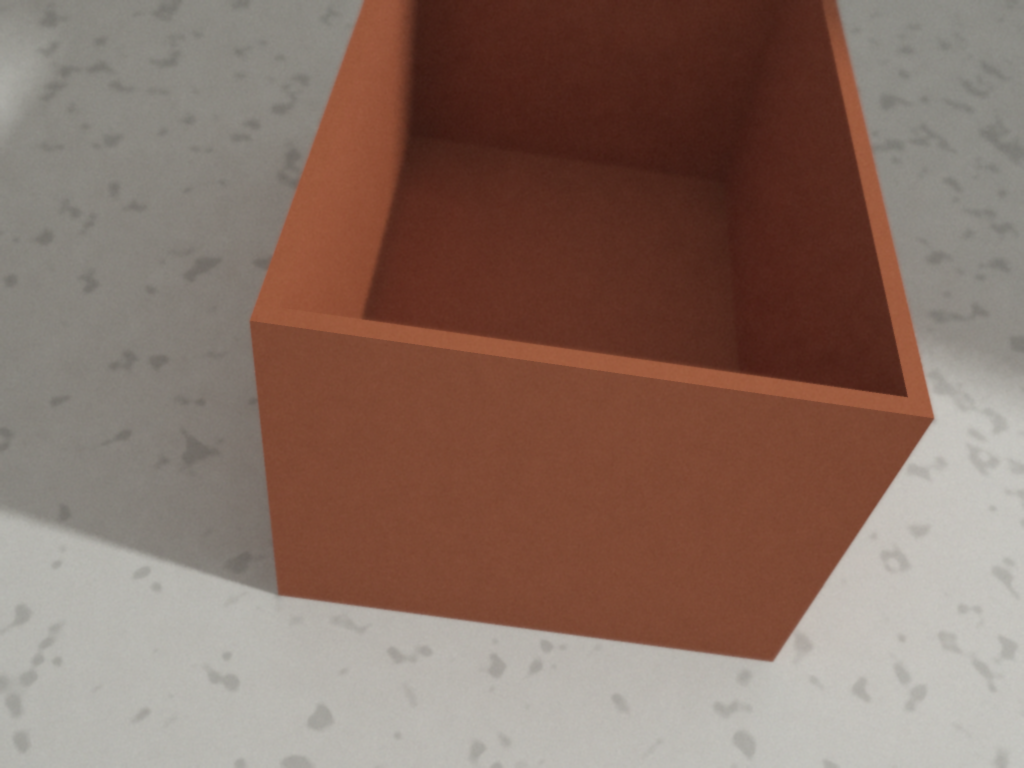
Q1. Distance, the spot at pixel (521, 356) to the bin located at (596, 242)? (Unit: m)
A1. approximately 0.145 meters

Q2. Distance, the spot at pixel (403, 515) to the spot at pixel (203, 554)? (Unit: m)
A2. approximately 0.056 meters

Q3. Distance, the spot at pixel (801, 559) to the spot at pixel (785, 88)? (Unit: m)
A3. approximately 0.129 meters

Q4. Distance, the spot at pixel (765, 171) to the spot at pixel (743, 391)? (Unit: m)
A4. approximately 0.130 meters

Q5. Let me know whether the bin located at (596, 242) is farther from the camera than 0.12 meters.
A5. yes

